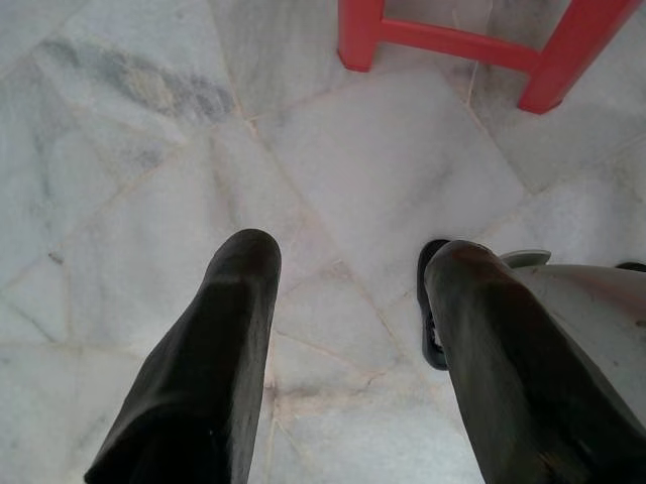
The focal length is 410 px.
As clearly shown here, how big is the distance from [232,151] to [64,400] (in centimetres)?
54.3

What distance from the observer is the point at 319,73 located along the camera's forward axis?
25.43 inches

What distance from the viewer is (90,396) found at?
0.73 meters

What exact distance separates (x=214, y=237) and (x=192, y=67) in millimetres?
287

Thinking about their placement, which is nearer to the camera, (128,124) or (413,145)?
(413,145)

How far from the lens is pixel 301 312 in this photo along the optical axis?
0.66 m

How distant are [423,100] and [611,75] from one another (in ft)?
0.89

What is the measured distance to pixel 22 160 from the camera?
737mm

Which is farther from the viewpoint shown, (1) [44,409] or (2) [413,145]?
(1) [44,409]

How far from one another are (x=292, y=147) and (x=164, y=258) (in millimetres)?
287

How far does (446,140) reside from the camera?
24.49 inches

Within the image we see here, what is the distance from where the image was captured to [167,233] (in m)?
0.69

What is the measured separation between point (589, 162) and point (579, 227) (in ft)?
0.32

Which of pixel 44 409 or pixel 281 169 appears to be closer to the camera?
pixel 281 169

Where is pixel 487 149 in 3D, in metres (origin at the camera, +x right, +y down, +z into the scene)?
(0.246, -0.142, 0.615)

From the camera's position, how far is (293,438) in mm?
668

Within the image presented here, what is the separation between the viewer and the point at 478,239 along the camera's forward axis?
619 mm

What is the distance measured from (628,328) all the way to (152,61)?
76.0cm

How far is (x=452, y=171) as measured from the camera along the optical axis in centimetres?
62.2

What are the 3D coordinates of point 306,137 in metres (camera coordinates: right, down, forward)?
(-0.028, -0.168, 0.651)

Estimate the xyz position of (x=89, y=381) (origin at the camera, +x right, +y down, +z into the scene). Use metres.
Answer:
(-0.418, 0.246, 0.726)
